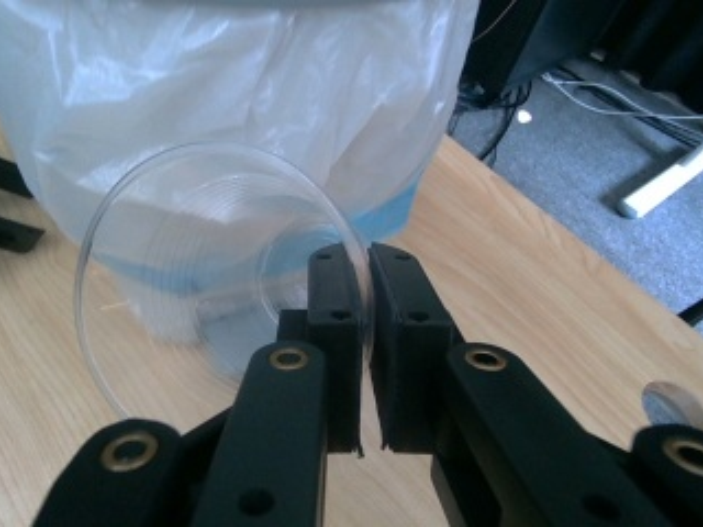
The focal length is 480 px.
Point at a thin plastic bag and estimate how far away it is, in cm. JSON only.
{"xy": [317, 82], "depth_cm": 14.8}
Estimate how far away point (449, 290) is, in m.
0.379
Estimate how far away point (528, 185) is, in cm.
139.8
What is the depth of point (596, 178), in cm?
145.3
